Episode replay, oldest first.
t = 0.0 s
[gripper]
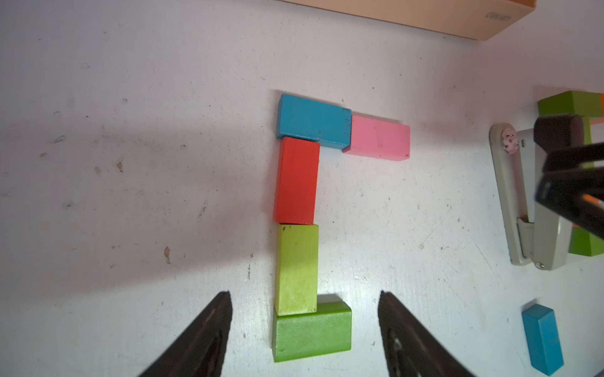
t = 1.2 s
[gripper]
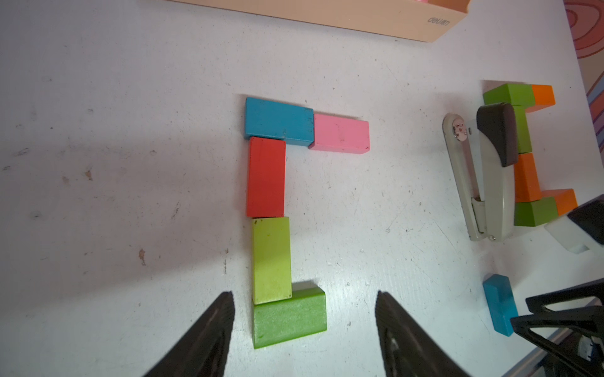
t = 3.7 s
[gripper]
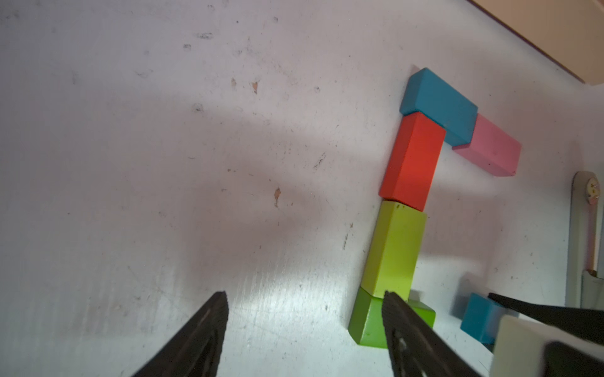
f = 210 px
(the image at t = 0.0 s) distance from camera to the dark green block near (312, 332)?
About 15.4 centimeters.

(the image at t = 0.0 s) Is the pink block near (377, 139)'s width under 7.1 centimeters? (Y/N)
Y.

